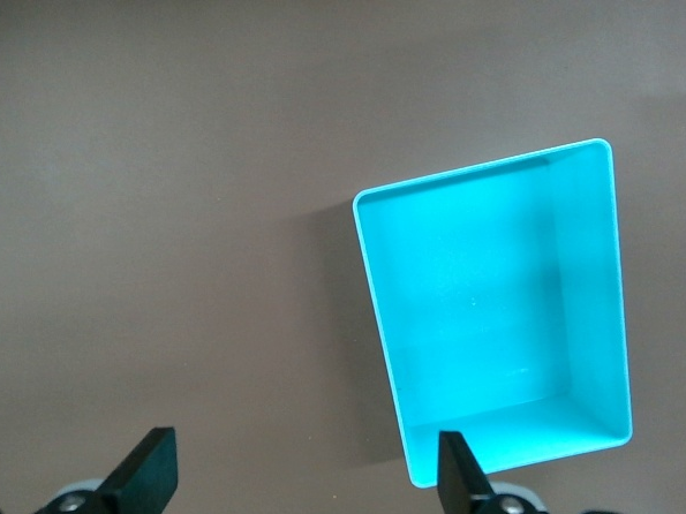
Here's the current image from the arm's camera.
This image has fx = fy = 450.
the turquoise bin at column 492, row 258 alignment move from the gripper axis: 0.193 meters right, 0.041 meters up
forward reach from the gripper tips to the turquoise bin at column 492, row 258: 0.364 meters
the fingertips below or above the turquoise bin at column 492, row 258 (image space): below
